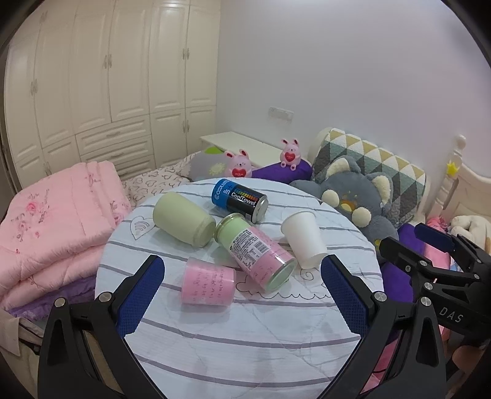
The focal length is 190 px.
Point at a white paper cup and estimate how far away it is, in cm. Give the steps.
Pixel: (304, 239)
Endpoints: (290, 247), (321, 235)
Size in the image = √((321 - 290)² + (247 - 235)²) = 33 px
True size ≈ 5.5 cm
Depth = focal length × true size / size in the image = 190 × 5.5 / 33 = 31.7 cm
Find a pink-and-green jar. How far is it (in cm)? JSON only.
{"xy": [258, 256], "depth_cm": 25.0}
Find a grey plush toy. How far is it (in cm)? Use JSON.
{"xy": [356, 199], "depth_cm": 74.1}
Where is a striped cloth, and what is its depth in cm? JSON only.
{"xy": [245, 331], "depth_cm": 20.6}
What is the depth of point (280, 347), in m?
0.186
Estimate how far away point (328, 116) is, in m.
1.051
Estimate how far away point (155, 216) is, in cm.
31.8
